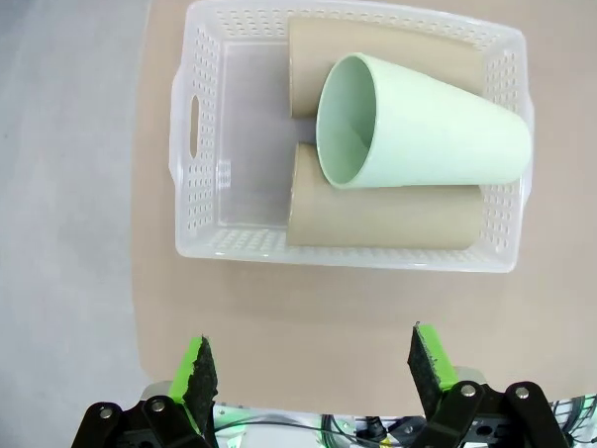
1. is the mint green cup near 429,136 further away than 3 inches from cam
Yes
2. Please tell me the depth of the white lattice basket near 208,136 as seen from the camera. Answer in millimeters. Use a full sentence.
Seen from the camera, the white lattice basket near 208,136 lies at a depth of 317 millimeters.
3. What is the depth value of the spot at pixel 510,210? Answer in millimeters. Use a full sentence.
The camera is separated from the spot at pixel 510,210 by 275 millimeters.
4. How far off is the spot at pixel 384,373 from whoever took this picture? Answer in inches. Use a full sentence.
The z-distance from the camera to the spot at pixel 384,373 is 14.6 inches.
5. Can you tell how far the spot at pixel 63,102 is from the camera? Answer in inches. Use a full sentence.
Looking through the camera, the spot at pixel 63,102 is about 44.2 inches away.
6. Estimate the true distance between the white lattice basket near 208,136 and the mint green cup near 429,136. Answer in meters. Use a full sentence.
Going straight from the white lattice basket near 208,136 to the mint green cup near 429,136 covers 0.202 meters.
